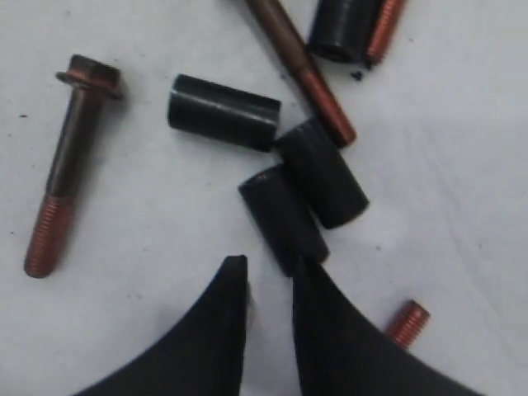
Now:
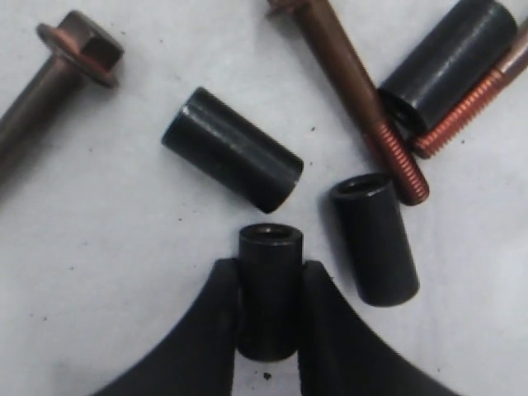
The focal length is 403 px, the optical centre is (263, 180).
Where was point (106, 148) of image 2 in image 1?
[135, 150]
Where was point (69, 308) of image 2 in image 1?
[152, 283]
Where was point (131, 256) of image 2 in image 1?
[183, 227]
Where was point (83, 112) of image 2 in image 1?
[110, 129]
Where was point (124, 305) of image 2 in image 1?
[191, 268]
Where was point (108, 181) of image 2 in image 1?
[145, 174]
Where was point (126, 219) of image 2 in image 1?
[168, 198]
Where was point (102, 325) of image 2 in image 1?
[181, 289]
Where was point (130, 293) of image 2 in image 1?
[193, 256]
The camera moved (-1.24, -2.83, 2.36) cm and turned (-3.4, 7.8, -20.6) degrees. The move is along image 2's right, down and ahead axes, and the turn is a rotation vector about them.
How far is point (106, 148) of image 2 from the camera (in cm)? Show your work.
In image 1: (135, 150)
Lens distortion: small
Without the rotation = (135, 150) rotated by (3.4, -7.8, 20.6) degrees = (96, 68)
Shift in y = 68 - 148 = -80 px
Pixels from centre = 68 - 180 = -112 px
Depth = (focal length * move down - pixels from centre * move ahead) / shift = (403 * (-2.83) - (-112) * 2.36) / (-80) = (-1140.49 - (-264.32)) / (-80) = -876.17 / (-80) = 11.0 cm
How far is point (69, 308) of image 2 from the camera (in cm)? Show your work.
In image 1: (152, 283)
Lens distortion: small
Without the rotation = (152, 283) rotated by (3.4, -7.8, 20.6) degrees = (66, 206)
Shift in y = 206 - 308 = -102 px
Pixels from centre = 206 - 180 = 26 px
Depth = (focal length * move down - pixels from centre * move ahead) / shift = (403 * (-2.83) - 26 * 2.36) / (-102) = (-1140.49 - 61.36) / (-102) = -1201.85 / (-102) = 11.8 cm
